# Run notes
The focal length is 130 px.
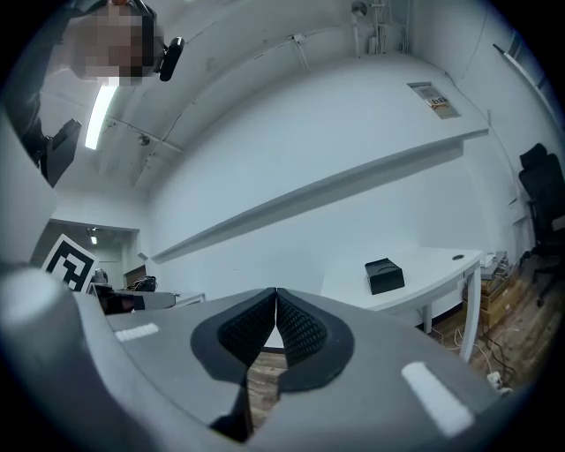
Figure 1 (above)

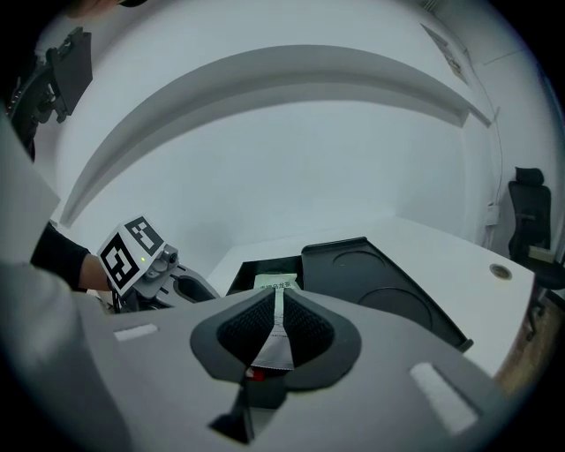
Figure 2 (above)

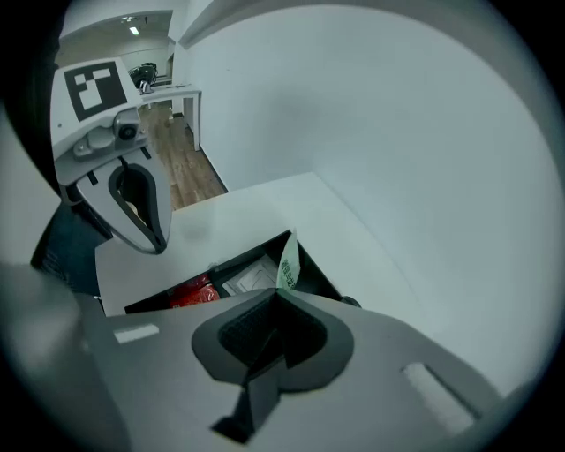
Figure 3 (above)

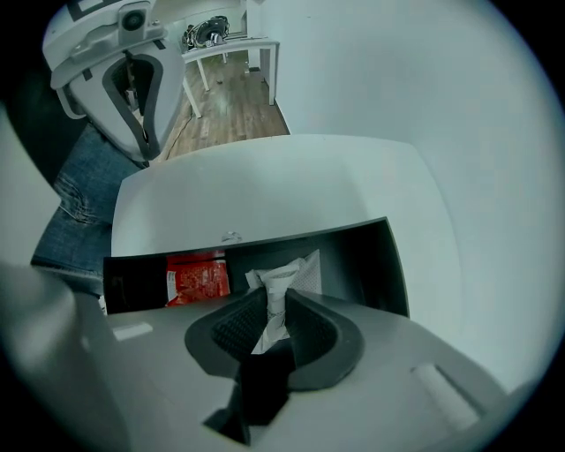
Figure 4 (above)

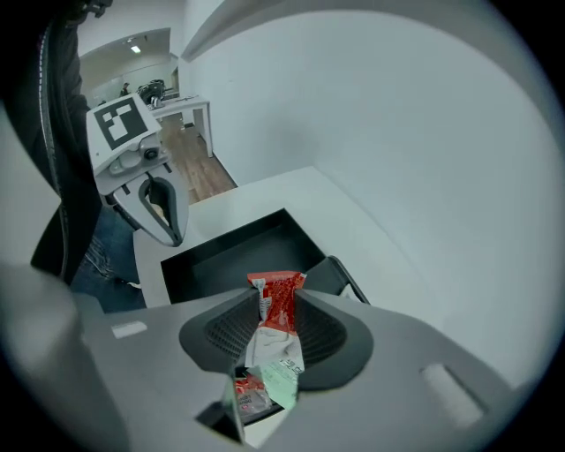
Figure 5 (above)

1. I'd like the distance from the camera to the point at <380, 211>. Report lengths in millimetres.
366
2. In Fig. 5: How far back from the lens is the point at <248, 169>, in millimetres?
976
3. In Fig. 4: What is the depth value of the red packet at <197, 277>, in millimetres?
109
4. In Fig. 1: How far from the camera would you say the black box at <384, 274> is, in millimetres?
458
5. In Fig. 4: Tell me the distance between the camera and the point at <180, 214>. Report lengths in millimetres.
135
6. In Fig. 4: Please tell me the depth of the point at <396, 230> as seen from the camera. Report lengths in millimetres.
148
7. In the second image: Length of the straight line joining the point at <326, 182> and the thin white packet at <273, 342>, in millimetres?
540
